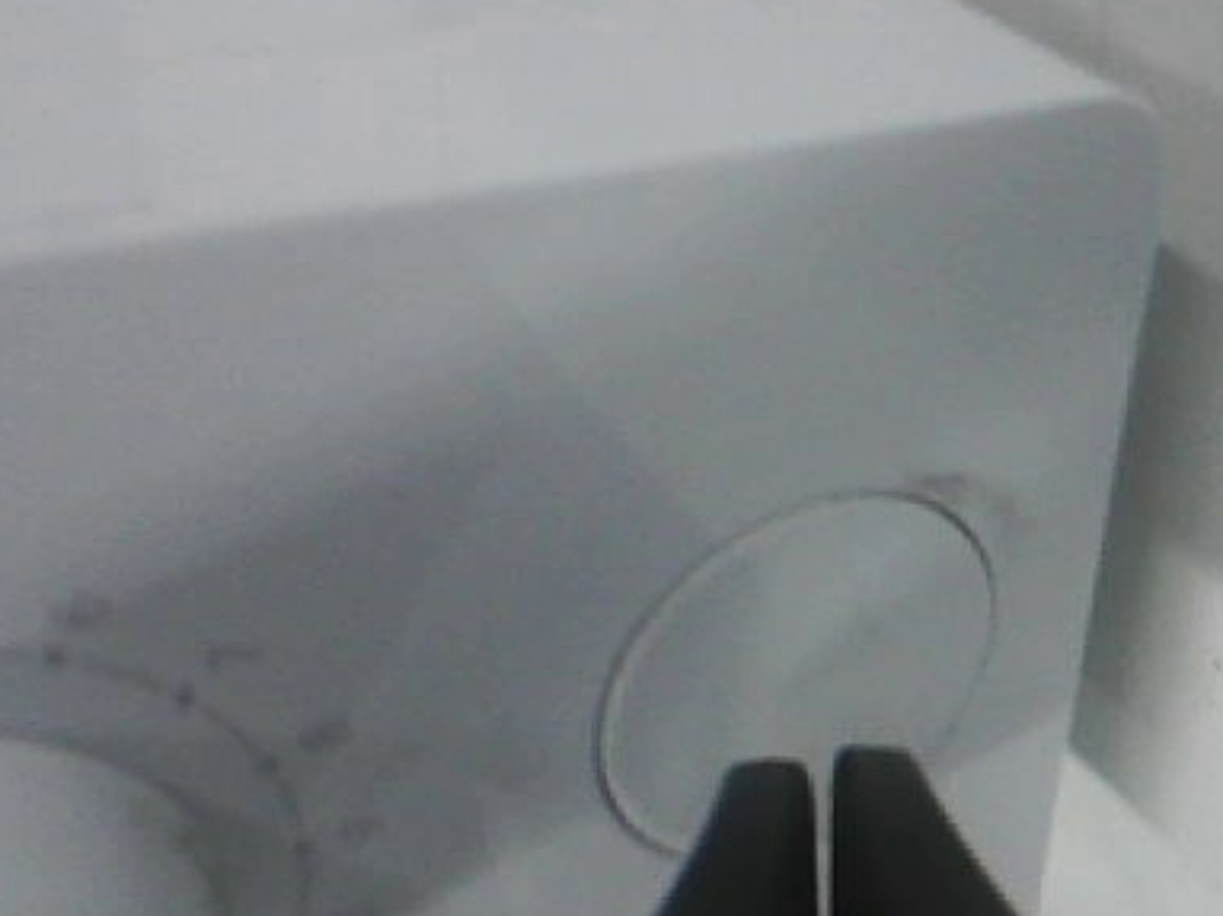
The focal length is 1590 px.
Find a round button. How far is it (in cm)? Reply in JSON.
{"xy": [799, 646], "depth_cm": 11.9}
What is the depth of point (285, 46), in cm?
10.7
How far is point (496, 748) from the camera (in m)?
0.110
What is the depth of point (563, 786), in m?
0.114
